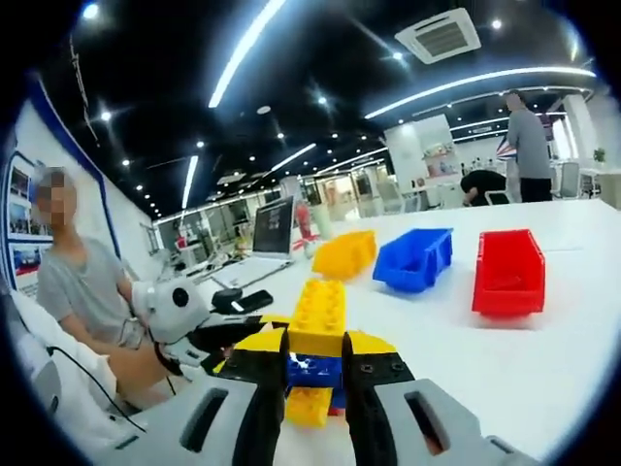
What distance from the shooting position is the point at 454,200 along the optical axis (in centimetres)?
255.9

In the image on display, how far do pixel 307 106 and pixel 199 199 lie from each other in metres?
4.006

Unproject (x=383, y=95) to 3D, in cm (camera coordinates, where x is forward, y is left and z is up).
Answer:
(298.8, -127.9, 257.6)

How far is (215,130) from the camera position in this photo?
2.995m

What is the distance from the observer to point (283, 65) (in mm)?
1896

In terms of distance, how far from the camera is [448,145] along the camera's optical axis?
3.009 meters

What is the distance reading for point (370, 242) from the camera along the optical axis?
0.545m

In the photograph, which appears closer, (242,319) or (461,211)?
(242,319)

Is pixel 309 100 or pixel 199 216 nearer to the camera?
pixel 309 100

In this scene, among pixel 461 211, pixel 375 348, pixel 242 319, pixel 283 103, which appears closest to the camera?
pixel 375 348

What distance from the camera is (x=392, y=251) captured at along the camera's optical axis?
1.361ft

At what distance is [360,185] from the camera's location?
4758 millimetres

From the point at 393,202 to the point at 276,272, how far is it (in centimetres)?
261.5

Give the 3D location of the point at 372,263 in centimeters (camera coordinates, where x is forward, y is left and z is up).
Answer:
(53.9, -15.7, -7.8)

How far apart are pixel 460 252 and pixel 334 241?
1.155 feet

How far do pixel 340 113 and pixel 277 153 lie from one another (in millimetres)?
1940

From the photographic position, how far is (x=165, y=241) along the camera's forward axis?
5.049m
